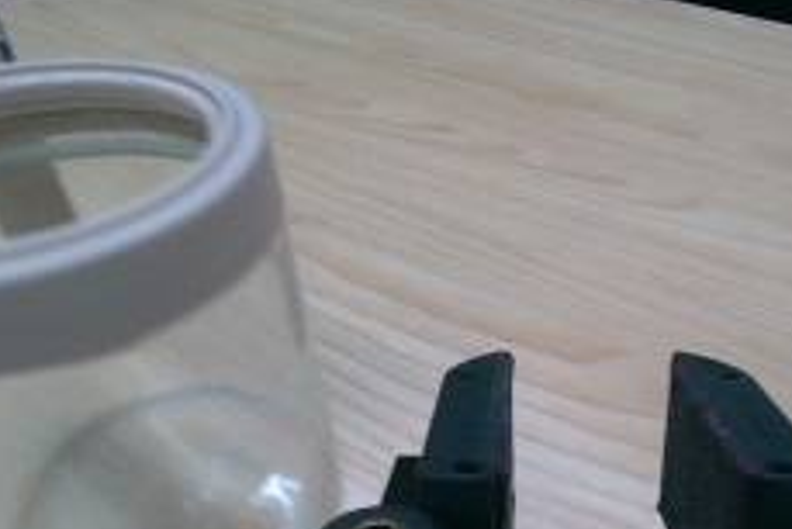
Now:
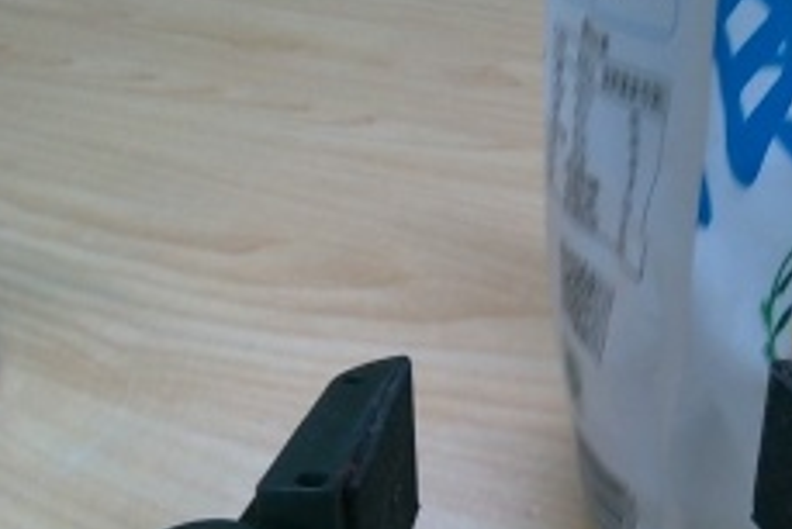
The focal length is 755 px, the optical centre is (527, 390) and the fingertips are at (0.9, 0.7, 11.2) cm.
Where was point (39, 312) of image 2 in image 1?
[368, 410]
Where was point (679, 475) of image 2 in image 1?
out of view
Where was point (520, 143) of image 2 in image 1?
out of view
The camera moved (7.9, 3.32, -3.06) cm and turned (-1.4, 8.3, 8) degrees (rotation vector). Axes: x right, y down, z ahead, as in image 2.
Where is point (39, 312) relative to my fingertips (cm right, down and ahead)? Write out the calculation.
Same point in image 1: (368, 410)
Lens distortion: small
With the camera's turn undone = (368, 410) rotated by (1.4, -8.3, -8) degrees = (253, 423)
Disparity in x = 253 - 39 = 214 px
Pixels from centre = 253 - 527 = -274 px
Depth = (focal length * move right - pixels from centre * move ahead) / disparity = (755 * 7.9 - (-274) * (-3.06)) / 214 = (5964.5 - 838.44) / 214 = 5126.06 / 214 = 24.0 cm
Right of the camera ≈ -15.7 cm
Down from the camera ≈ -2.5 cm
From the fingertips = (right, down, depth) - fingertips = (-15.7, -2.5, 24.0) - (0.9, 0.7, 11.2) = (-16.6, -3.2, 12.8) cm
If I closed now, would that point be between the fingertips? no
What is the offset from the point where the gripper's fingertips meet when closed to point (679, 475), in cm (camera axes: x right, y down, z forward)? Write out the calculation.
Same point in image 1: out of view, so can't triangulate
Depth by eye ≈ 12.1 cm
Right of the camera = (x - centre x) * depth / focal length = (679 - 527) * 12.1 / 755 = 2.4 cm
Down from the camera = (y - centre y) * depth / focal length = (475 - 390) * 12.1 / 755 = 1.4 cm
From the fingertips = (right, down, depth) - fingertips = (2.4, 1.4, 12.1) - (0.9, 0.7, 11.2) = (1.5, 0.7, 0.9) cm
If I closed now, would that point be between the fingertips? maybe
